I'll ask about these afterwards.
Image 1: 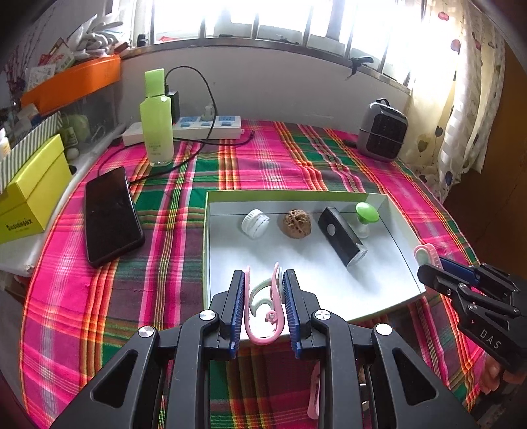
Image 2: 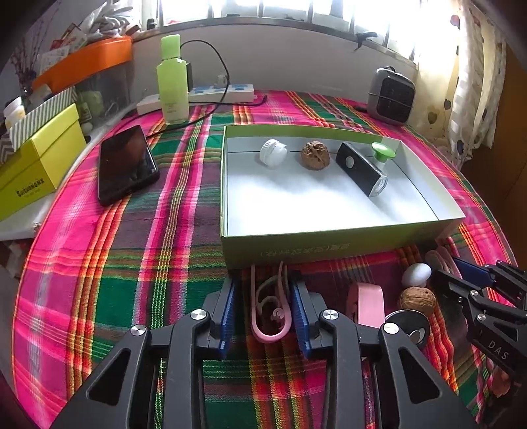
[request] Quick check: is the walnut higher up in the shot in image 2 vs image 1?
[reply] yes
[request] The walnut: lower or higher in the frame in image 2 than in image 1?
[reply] higher
